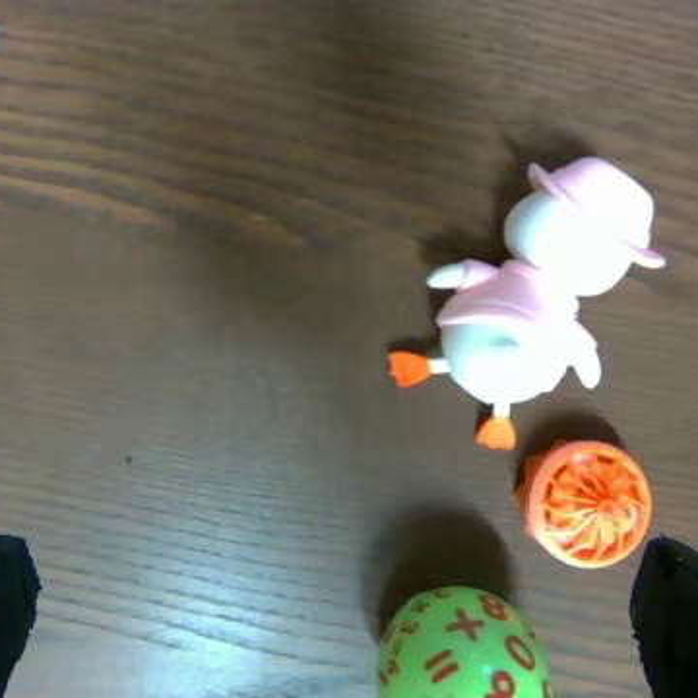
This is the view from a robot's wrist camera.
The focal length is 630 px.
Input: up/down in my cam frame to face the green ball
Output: Down
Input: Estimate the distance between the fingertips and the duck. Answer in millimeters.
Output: About 161 mm
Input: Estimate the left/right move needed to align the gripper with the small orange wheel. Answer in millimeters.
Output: 107 mm to the right
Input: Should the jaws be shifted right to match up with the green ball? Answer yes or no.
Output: Yes
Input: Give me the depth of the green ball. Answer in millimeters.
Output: About 219 mm
